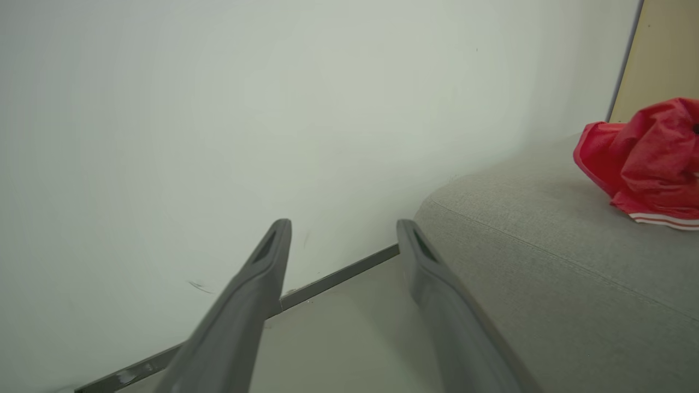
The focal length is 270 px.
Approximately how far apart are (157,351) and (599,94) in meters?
2.27

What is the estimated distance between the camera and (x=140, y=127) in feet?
1.47

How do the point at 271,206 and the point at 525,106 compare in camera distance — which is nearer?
the point at 271,206

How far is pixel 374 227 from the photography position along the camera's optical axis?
83.4cm

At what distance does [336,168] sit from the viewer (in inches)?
26.94

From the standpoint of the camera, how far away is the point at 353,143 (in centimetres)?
68.7

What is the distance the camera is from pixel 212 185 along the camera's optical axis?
54.0 centimetres

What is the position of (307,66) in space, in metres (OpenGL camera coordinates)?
(-0.086, 0.261, -0.562)

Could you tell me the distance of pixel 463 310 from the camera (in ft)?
0.20

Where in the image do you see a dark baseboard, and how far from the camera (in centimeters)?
[339,275], 80.7 centimeters

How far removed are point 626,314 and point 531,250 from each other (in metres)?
0.12

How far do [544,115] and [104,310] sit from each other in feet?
5.37

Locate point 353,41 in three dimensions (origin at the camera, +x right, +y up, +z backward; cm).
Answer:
(1.3, 33.3, -59.7)

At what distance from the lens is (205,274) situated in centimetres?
59.1

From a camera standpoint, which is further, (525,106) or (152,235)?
(525,106)

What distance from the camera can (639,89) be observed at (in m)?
1.34

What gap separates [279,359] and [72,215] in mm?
495

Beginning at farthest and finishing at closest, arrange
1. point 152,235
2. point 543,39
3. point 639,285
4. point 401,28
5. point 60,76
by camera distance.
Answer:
point 543,39, point 401,28, point 152,235, point 60,76, point 639,285
